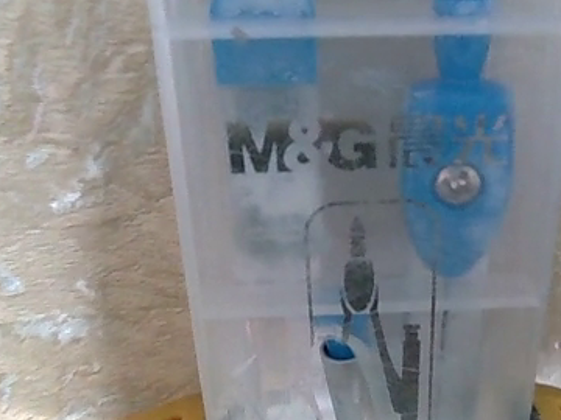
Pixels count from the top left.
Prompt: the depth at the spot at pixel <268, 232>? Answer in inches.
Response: Approx. 3 in

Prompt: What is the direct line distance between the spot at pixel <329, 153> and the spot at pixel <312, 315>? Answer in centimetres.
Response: Approx. 2 cm

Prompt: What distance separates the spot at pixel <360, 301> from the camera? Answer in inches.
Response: Approx. 3 in

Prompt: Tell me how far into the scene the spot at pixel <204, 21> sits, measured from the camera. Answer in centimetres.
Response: Approx. 6 cm

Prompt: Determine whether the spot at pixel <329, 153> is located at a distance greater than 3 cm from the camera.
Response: Yep

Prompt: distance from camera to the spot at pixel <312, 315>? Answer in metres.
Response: Approx. 0.07 m

